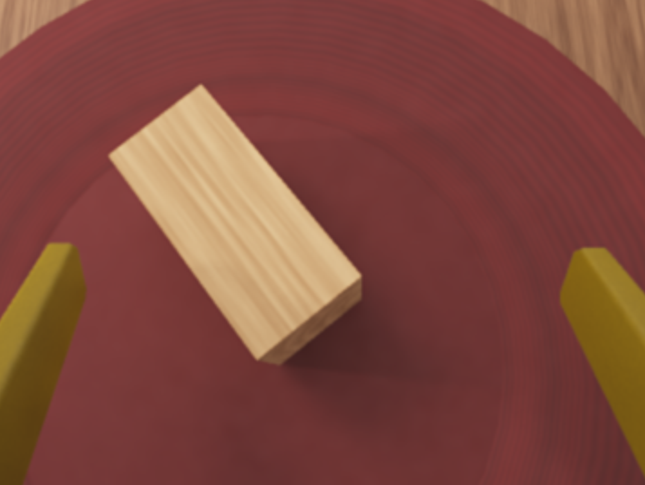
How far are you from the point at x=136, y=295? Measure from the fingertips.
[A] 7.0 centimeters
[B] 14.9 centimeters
A
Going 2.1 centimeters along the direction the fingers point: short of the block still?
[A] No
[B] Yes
A
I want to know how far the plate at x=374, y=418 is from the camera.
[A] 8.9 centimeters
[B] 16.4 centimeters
B
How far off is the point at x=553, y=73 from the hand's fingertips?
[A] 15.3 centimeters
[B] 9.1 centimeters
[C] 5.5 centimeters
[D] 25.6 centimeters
B
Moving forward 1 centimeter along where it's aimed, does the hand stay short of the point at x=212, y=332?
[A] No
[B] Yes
B
